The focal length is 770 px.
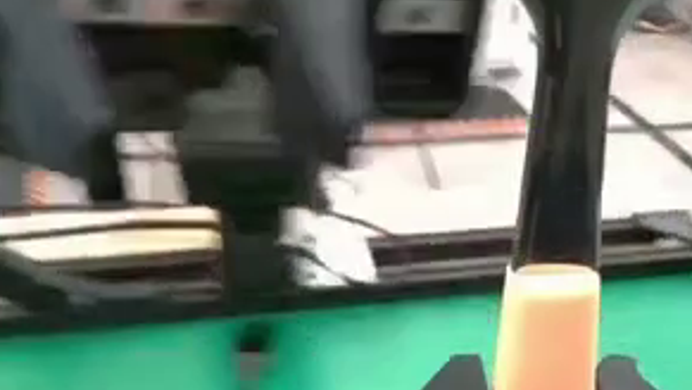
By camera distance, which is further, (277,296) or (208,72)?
(277,296)

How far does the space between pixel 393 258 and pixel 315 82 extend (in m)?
0.47

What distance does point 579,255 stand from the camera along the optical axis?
9.3cm

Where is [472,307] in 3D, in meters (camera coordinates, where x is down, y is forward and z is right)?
(0.086, 0.579, 0.097)

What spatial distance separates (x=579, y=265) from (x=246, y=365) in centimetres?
45.2

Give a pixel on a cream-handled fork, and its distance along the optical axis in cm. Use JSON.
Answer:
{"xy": [548, 388], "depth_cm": 8.6}

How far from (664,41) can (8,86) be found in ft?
15.14

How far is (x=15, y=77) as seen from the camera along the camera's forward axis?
15.3 cm

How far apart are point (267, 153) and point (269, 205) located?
0.05m

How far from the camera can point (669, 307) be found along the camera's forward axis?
0.57 m

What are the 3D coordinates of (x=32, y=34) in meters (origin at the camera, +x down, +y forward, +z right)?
(-0.028, 0.150, -0.055)

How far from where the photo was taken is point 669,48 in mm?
4152

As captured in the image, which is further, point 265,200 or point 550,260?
point 265,200

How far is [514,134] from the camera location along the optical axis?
9.932 ft

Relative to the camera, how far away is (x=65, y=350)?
1.793 ft

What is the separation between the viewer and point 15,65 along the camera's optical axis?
0.496 ft

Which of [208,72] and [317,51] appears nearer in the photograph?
[317,51]

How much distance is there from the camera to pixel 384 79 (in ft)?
0.77
